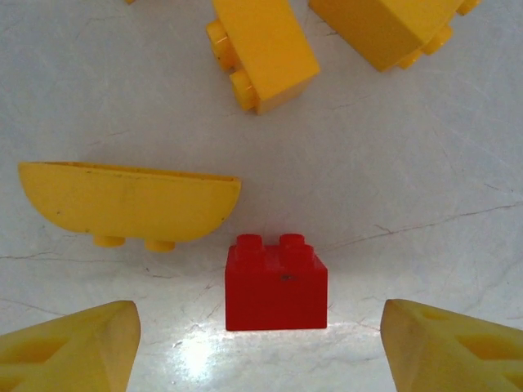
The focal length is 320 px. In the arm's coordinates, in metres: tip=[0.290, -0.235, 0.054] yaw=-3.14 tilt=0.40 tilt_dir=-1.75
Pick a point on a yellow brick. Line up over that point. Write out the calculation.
Yellow brick: at (257, 37)
Where the gripper would land: (258, 311)
Error right in the picture ≈ 0.000 m
Error up in the picture ≈ 0.080 m
Picture right, in the arm's axes = (cos(yaw), sin(yaw)) = (cos(-3.14), sin(-3.14)) = (-1.000, -0.002)
Picture up, in the arm's axes = (-sin(yaw), cos(yaw)) = (0.002, -1.000)
Move = error right · picture right + error up · picture up = 0.000 · (-1.000, -0.002) + 0.080 · (0.002, -1.000) = (0.000, -0.080) m
Target = tip + move = (0.290, -0.235) + (0.000, -0.080) = (0.290, -0.315) m
Distance to move = √(0.000² + (-0.080)²) = 0.080 m
Lined up already (within 0.02 m)? 0.080 ≥ 0.02, so no
